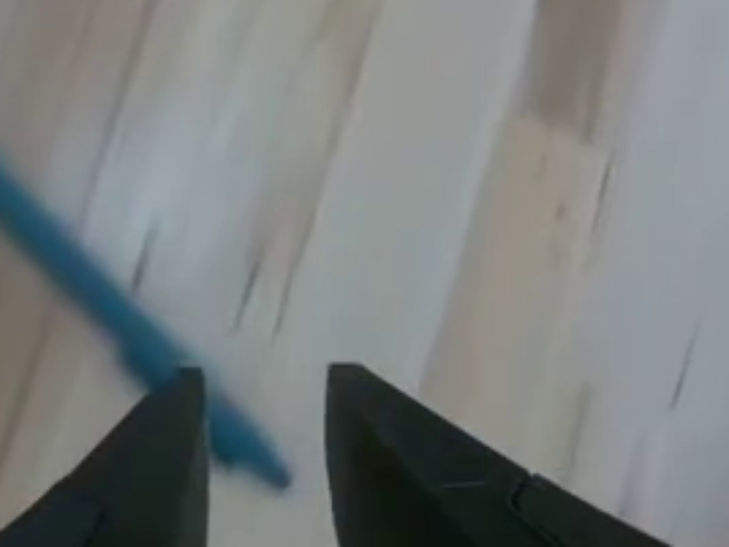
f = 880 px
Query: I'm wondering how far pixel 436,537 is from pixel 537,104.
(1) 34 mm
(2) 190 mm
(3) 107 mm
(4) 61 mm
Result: (2)
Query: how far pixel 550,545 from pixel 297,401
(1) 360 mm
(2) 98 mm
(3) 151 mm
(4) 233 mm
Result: (3)
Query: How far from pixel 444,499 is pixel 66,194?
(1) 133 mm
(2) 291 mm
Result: (1)
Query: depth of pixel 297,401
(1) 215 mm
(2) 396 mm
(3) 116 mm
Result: (1)
